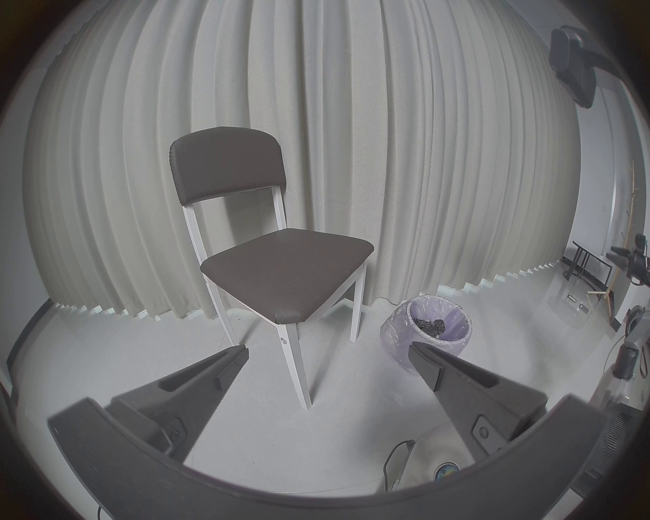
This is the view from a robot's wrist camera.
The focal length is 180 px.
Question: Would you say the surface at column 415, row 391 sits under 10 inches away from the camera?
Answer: no

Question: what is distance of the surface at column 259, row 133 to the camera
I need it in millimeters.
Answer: Close to 497 millimeters.

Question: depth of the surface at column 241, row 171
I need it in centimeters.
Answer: Its depth is about 48.3 centimeters.

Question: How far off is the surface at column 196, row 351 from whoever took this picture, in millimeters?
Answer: Depth: 636 millimeters.

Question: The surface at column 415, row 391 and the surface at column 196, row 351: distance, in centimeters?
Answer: Roughly 91.2 centimeters.

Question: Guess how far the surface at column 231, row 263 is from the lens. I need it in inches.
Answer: About 16.4 inches from the camera.

